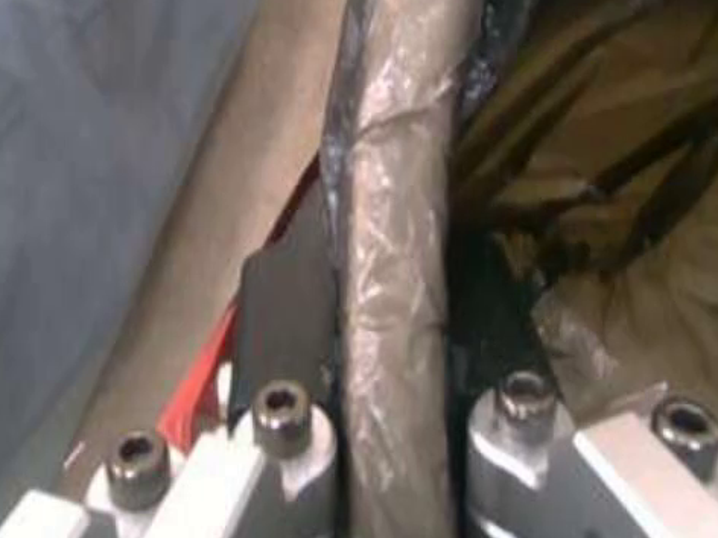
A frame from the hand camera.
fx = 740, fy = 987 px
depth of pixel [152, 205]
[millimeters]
575 mm from the camera.
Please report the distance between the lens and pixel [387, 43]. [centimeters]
10.9 cm, roughly.
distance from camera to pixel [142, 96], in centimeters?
Somewhere near 55.3 cm.
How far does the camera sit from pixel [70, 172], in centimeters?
Roughly 47.8 cm.
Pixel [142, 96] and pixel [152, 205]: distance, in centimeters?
Around 6.5 cm, point to point.
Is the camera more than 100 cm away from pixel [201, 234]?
no
